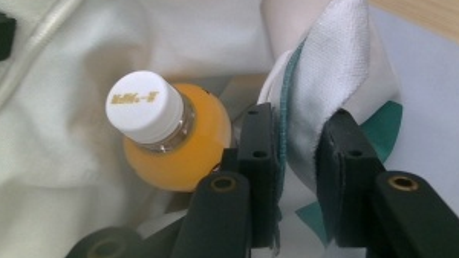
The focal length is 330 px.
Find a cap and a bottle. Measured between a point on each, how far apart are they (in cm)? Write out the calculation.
Cap: at (143, 99), depth: about 14.3 cm
Bottle: at (170, 119), depth: about 14.8 cm
Difference across the image: about 1.4 cm
Depth difference = 14.8 - 14.3 = 0.5 cm
Total distance = sqrt(difference across the image^2 + depth difference^2) = sqrt(1.4^2 + 0.5^2) = 1.5 cm
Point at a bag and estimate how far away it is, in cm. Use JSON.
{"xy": [193, 3], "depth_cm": 17.3}
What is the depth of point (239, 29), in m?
0.19
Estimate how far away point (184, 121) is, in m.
0.16
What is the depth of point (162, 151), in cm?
16.3
